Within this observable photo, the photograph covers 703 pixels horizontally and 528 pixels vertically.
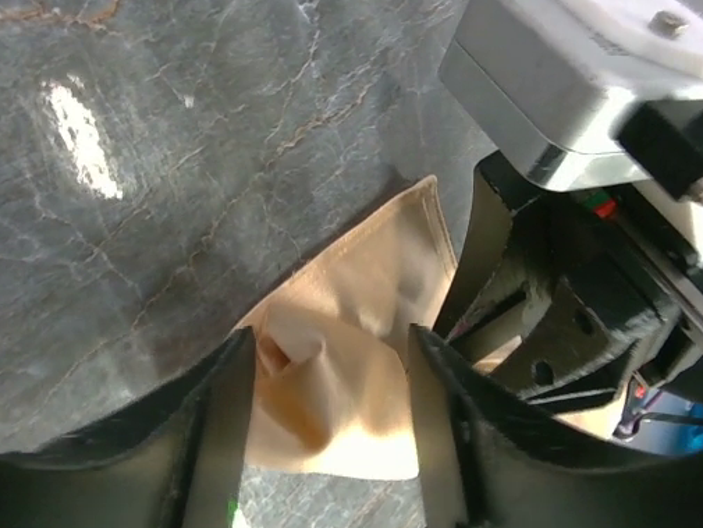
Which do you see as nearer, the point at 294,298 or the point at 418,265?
the point at 294,298

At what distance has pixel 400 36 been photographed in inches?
7.66

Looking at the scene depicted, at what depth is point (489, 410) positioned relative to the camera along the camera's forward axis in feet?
0.290

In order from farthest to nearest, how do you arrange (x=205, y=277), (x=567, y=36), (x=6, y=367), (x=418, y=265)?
(x=418, y=265) > (x=205, y=277) > (x=6, y=367) > (x=567, y=36)

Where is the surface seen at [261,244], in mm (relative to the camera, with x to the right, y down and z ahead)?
(-29, -6, 176)

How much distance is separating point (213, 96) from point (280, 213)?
0.143 feet

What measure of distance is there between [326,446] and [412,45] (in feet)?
0.469

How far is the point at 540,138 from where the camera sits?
0.101 metres

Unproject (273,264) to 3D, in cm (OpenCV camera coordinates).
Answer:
(-2.6, 0.0, 18.2)

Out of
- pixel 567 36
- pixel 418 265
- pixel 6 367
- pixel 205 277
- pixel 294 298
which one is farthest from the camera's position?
pixel 418 265

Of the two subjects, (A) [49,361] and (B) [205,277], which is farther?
(B) [205,277]

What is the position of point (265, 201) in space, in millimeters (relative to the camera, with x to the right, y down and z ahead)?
(-27, -20, 173)

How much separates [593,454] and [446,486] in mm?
35

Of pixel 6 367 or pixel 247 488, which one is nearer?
pixel 6 367

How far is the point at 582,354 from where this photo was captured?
146 mm

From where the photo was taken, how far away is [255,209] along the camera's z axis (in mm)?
171

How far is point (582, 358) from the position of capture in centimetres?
14.7

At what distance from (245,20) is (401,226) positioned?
0.102m

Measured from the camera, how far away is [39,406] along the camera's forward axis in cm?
13.9

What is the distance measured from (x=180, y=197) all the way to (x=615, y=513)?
0.438ft

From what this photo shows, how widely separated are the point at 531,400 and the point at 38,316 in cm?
14.6

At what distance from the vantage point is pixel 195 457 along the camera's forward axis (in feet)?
0.267

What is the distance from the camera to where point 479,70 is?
0.112 metres
